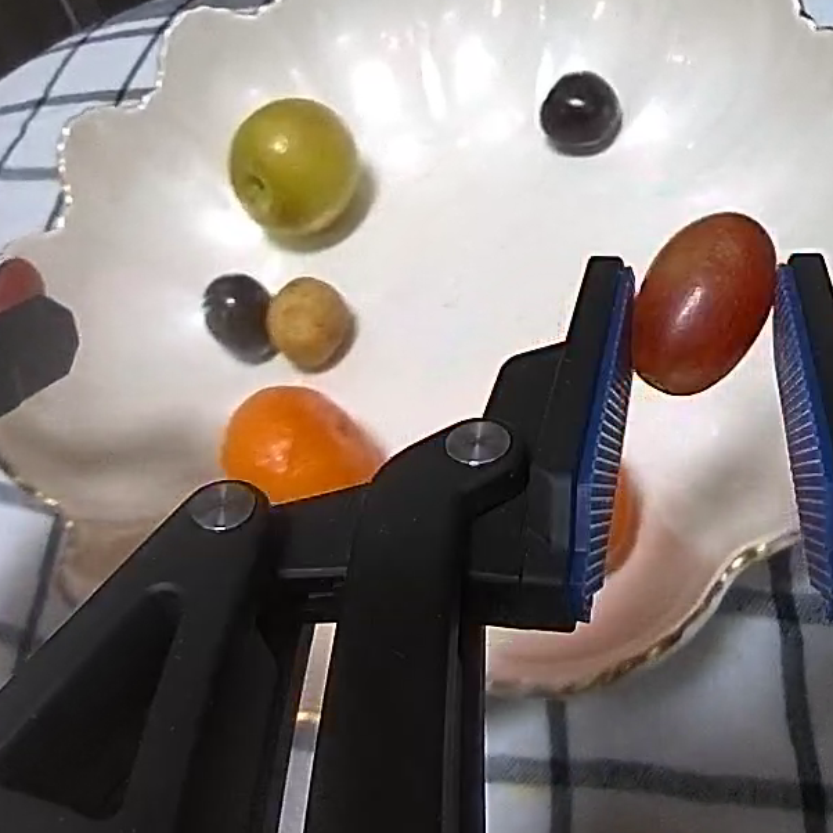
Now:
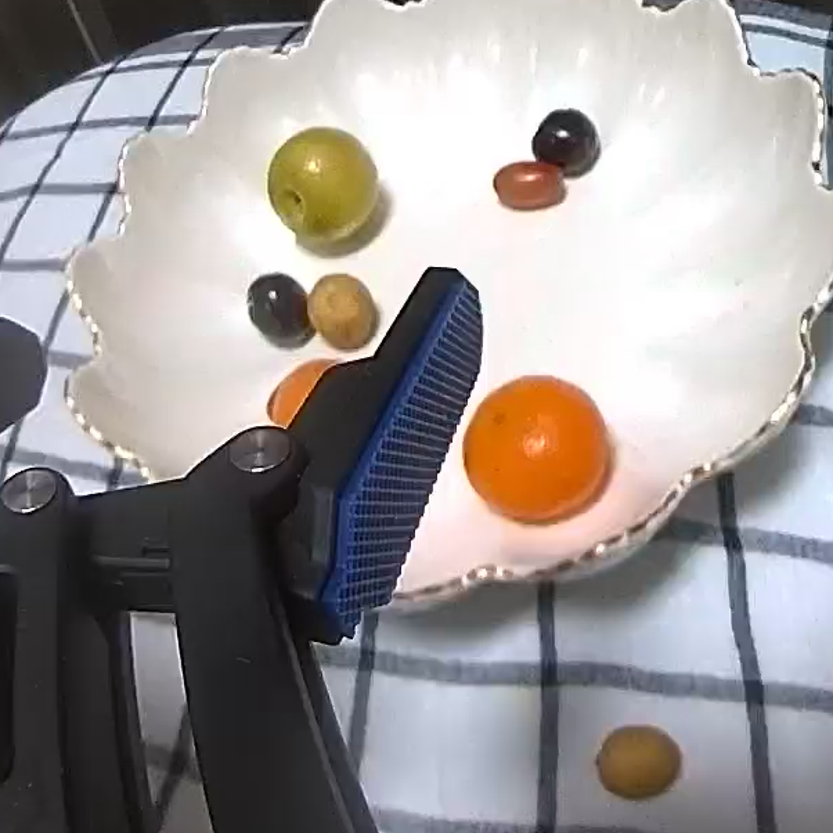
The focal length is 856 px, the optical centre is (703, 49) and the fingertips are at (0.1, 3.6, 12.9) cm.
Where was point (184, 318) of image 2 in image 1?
[131, 328]
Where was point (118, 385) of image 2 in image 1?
[44, 412]
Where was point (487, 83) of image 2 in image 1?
[488, 43]
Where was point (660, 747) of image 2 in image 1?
out of view
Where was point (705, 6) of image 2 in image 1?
out of view
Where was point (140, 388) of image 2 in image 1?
[70, 415]
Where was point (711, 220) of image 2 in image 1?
[760, 207]
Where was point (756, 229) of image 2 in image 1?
[816, 217]
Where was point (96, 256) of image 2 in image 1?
[23, 255]
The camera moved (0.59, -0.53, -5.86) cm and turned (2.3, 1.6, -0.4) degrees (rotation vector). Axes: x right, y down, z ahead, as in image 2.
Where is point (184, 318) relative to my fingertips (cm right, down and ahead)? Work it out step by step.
Match in image 1: (131, 328)
Lens distortion: too large to triangulate
Depth ≈ 27.6 cm
Right of the camera ≈ -20.2 cm
Down from the camera ≈ 10.5 cm
Offset = (right, down, depth) - fingertips = (-20.2, 10.5, 27.6) - (0.1, 3.6, 12.9) = (-20.3, 6.9, 14.7) cm
Would the fingertips close on that exact spot? no
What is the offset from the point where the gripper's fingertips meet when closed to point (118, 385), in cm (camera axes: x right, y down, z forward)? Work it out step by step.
Match in image 1: (44, 412)
Lens distortion: too large to triangulate
Depth ≈ 22.2 cm
Right of the camera ≈ -19.7 cm
Down from the camera ≈ 11.3 cm
Offset = (right, down, depth) - fingertips = (-19.7, 11.3, 22.2) - (0.1, 3.6, 12.9) = (-19.8, 7.7, 9.3) cm
Would the fingertips close on that exact spot? no
